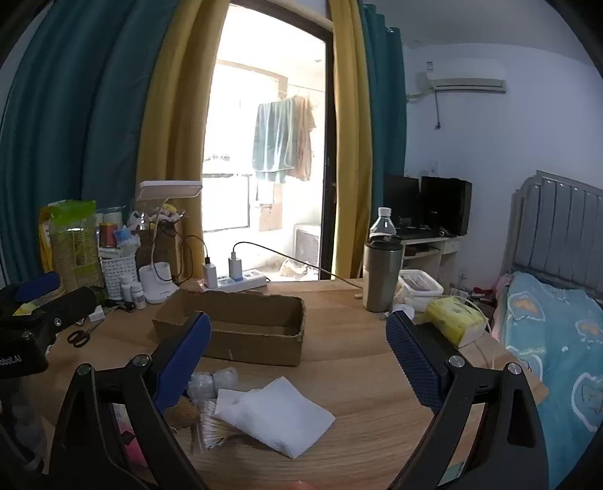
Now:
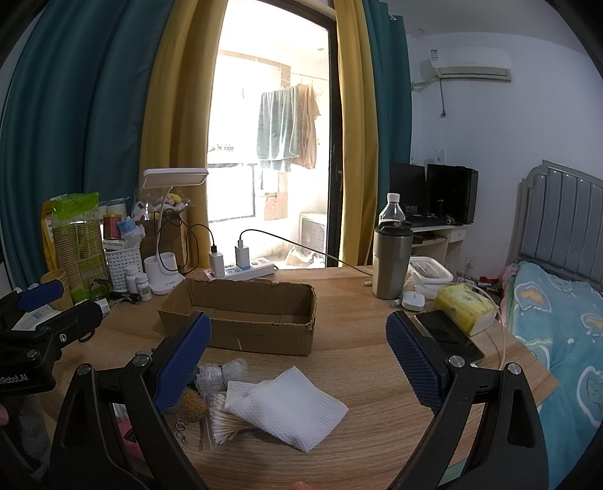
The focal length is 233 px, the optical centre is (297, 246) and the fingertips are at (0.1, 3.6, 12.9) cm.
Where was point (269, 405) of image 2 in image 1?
[258, 412]
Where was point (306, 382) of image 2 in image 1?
[294, 391]
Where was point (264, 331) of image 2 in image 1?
[254, 341]
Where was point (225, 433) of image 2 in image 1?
[215, 438]
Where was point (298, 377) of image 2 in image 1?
[286, 386]
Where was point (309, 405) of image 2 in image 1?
[297, 413]
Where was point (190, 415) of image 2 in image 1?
[182, 420]
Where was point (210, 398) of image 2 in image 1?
[201, 405]
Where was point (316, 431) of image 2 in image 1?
[303, 438]
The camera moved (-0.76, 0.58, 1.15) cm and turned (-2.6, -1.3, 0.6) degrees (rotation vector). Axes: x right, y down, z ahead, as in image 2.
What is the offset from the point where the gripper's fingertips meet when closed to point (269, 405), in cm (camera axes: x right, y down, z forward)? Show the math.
In image 1: (258, 412)
Lens distortion: too large to triangulate
Estimated depth ≈ 20.5 cm
Right of the camera ≈ -3.1 cm
Down from the camera ≈ 16.9 cm
From the fingertips = (right, down, depth) − fingertips = (-3.1, 16.9, 20.5) − (0.1, 3.6, 12.9) = (-3.2, 13.3, 7.6) cm
Would closing now pinch that exact spot? no
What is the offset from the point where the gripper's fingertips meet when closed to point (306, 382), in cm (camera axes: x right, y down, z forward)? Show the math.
In image 1: (294, 391)
Lens distortion: too large to triangulate
Estimated depth ≈ 25.7 cm
Right of the camera ≈ 1.0 cm
Down from the camera ≈ 17.1 cm
From the fingertips = (right, down, depth) − fingertips = (1.0, 17.1, 25.7) − (0.1, 3.6, 12.9) = (0.9, 13.5, 12.8) cm
Would closing now pinch that exact spot? no
